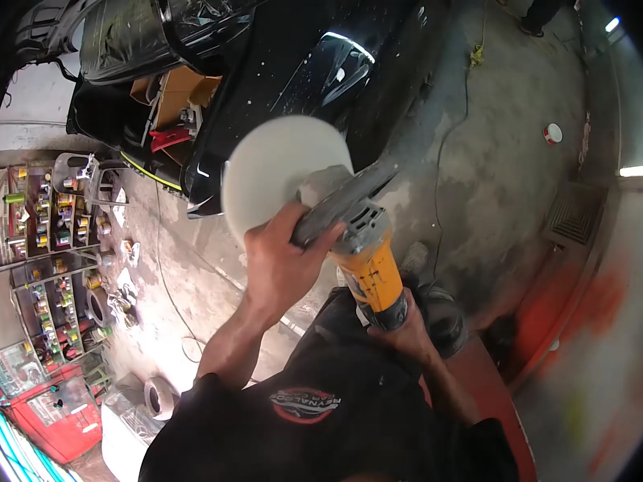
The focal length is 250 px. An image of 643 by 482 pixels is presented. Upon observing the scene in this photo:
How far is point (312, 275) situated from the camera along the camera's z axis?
0.24 m

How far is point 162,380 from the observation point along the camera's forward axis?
8.287ft

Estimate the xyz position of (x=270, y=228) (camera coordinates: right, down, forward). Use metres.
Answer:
(-0.046, -0.011, 0.222)

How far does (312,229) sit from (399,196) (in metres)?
1.15

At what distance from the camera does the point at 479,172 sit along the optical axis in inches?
44.12

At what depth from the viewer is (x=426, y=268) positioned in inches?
47.86

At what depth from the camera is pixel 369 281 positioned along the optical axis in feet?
1.15

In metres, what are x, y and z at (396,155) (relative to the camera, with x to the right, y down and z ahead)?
(0.418, -0.478, 1.282)

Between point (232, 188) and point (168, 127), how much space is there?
2.920ft

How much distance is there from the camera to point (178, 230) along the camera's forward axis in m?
1.74

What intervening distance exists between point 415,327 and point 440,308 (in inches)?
29.35

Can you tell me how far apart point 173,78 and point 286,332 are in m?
1.62

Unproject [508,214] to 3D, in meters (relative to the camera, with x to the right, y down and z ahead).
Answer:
(1.055, -0.160, 1.104)

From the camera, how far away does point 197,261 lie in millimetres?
1678

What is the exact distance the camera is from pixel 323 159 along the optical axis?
38.4cm

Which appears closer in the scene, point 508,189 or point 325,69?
point 325,69

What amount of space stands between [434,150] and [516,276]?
2.986 feet

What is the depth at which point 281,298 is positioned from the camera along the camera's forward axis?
24.1cm

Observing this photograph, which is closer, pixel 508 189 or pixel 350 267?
pixel 350 267

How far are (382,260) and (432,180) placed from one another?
105.2cm
